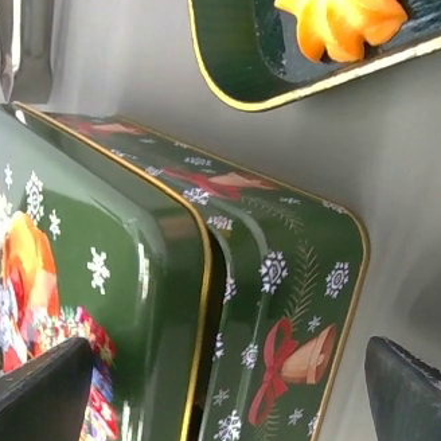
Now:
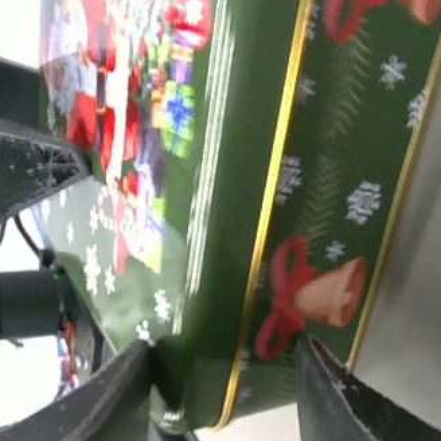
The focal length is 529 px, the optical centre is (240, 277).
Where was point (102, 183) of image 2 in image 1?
out of view
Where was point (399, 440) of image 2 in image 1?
on the gripper
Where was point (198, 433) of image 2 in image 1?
out of view
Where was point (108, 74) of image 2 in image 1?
hidden
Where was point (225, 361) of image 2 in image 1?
out of view
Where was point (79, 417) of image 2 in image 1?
on the gripper
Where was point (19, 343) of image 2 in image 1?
out of view
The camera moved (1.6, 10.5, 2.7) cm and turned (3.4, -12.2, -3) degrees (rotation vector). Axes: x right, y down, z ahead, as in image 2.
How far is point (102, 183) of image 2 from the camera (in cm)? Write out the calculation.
Match in image 1: out of view, so can't triangulate
Depth by eye ≈ 17.7 cm
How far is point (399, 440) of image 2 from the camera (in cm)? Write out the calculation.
Match in image 1: it moves with the camera, so can't triangulate
Depth by eye ≈ 7.8 cm
